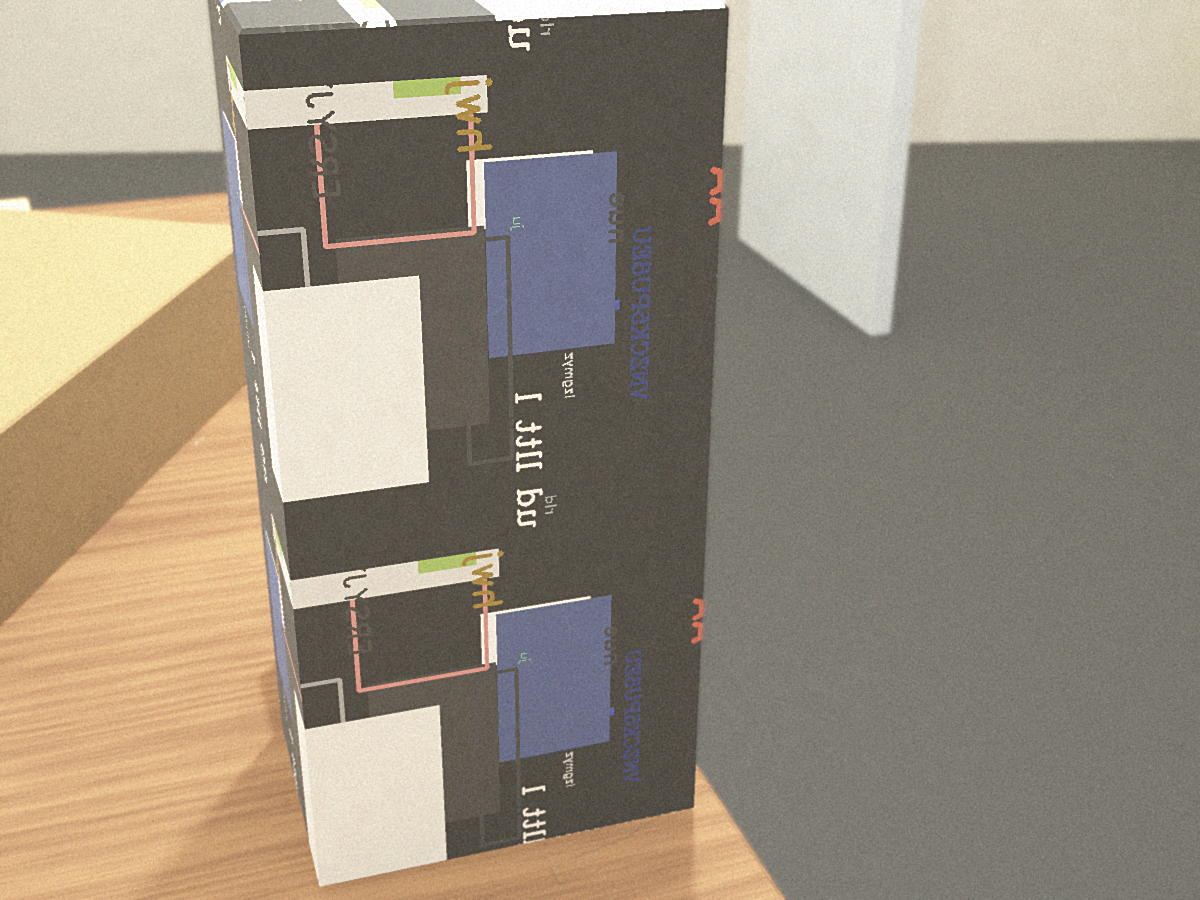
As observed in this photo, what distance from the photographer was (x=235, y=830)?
33.9 centimetres

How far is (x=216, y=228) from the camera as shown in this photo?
1.803ft

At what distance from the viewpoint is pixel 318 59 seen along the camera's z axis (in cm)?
25.0

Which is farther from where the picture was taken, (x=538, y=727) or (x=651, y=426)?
(x=538, y=727)

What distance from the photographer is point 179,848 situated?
33.4 cm

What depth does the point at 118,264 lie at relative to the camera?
51.5 centimetres

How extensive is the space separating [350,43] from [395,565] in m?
0.099

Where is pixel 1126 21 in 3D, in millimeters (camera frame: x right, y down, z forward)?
(1111, -905, 3259)

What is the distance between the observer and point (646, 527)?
0.309m

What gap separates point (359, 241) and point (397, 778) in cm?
11.5

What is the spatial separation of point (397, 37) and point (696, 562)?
0.123 m

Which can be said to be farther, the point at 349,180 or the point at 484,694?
the point at 484,694

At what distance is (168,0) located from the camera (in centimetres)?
309.8

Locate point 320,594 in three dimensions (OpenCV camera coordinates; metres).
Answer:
(-0.053, 0.027, 0.292)

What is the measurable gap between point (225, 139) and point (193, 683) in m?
0.152

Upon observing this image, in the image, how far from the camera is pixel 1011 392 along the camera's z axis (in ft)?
7.113

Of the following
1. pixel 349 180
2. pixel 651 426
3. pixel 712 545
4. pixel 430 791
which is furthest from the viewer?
pixel 712 545

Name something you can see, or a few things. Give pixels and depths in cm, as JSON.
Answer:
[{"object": "box", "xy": [478, 404], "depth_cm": 28.5}]
